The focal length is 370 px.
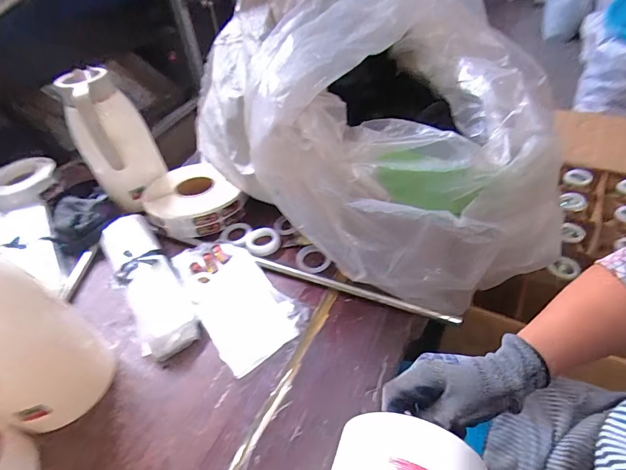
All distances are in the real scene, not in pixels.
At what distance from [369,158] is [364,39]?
22.4cm

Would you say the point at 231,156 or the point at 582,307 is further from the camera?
the point at 231,156

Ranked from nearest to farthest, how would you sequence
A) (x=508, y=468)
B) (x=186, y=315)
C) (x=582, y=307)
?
(x=582, y=307) < (x=508, y=468) < (x=186, y=315)

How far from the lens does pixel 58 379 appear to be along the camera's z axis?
0.448 m

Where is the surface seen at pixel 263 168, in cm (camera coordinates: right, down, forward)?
(-6.7, -9.0, 49.7)

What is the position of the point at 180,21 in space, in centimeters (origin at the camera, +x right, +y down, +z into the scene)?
(-75.4, -121.9, 209.0)

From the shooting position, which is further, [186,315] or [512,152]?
[186,315]

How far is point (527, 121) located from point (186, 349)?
1.946 feet

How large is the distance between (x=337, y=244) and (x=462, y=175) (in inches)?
7.11

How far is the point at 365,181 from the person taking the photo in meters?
0.480

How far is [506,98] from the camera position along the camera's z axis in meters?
0.570

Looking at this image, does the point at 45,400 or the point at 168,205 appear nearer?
the point at 45,400

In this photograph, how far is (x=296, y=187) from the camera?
0.493 metres

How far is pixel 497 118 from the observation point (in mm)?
552

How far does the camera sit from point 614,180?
39.51 inches

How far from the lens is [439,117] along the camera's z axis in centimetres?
73.1

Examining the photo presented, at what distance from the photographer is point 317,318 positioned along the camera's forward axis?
0.538 meters

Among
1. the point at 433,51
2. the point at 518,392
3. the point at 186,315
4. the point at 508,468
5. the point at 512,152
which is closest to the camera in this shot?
the point at 518,392

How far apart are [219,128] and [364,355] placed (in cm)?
43.6

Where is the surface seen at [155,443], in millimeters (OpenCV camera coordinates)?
(-187, 247, 435)

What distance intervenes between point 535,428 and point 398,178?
338mm

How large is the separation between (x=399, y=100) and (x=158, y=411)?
770 millimetres

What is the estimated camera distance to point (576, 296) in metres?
0.376
